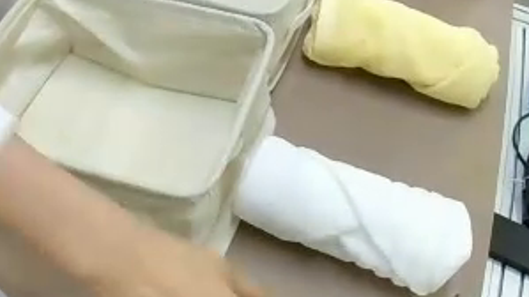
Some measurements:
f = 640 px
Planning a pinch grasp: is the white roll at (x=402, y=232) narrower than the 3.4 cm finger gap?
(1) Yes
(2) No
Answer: 2
